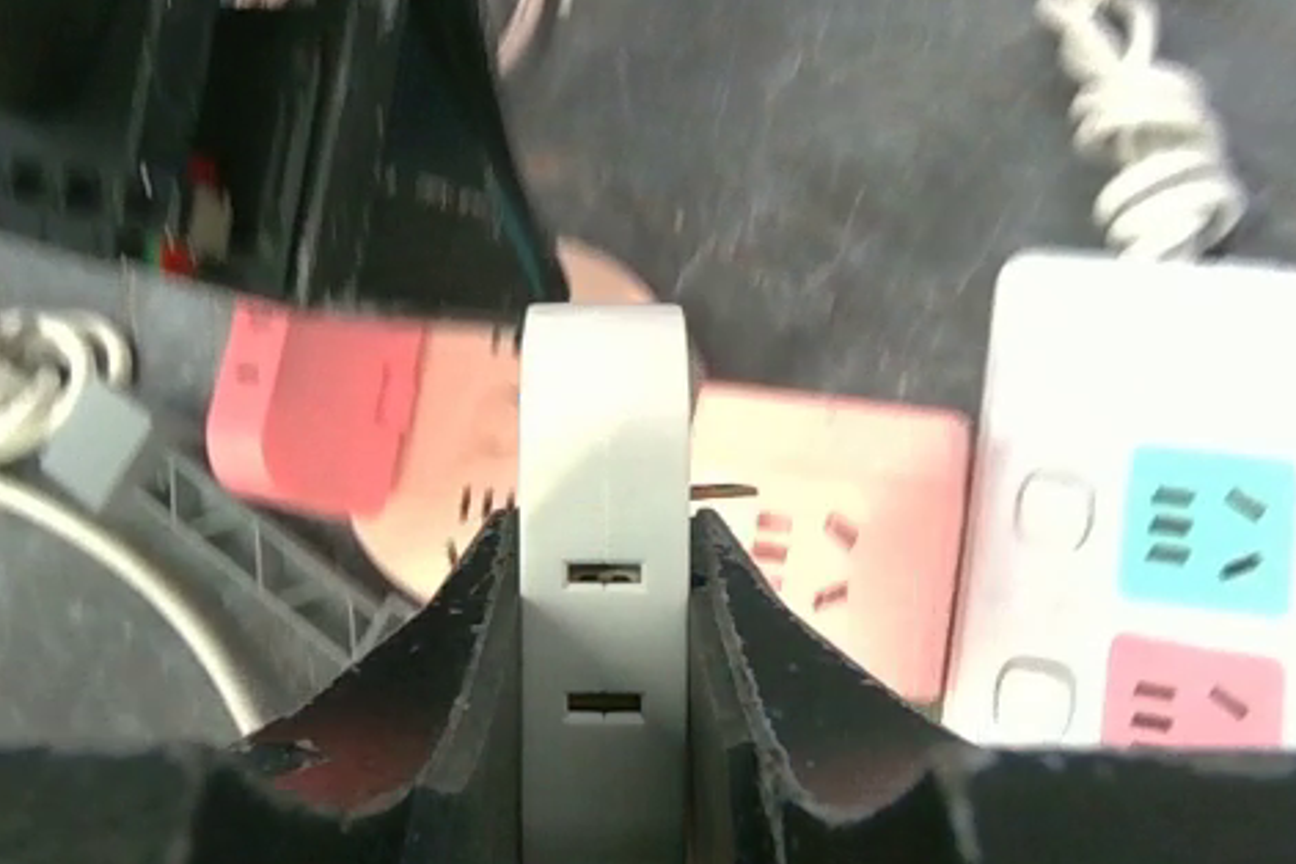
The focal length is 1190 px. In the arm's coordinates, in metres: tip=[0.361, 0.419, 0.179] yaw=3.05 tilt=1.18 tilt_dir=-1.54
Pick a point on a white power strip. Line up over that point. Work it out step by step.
White power strip: pixel (1157, 601)
Going straight down, the gripper lands at: (608, 530)
Error right in the image: about 0.081 m
Error up in the image: about 0.002 m
Image right, in the arm's axes = (cos(yaw), sin(yaw)) = (cos(3.05), sin(3.05)) = (-0.996, 0.091)
Image up, in the arm's axes = (-sin(yaw), cos(yaw)) = (-0.091, -0.996)
Move = error right * image right + error up * image up = 0.081 * (-0.996, 0.091) + 0.002 * (-0.091, -0.996) = (-0.081, 0.005) m
New position = tip + move = (0.361, 0.419) + (-0.081, 0.005) = (0.280, 0.424) m
Distance to move = sqrt((-0.081)^2 + 0.005^2) = 0.081 m
Lined up before the move (within 0.02 m)? 0.081 >= 0.02, so no
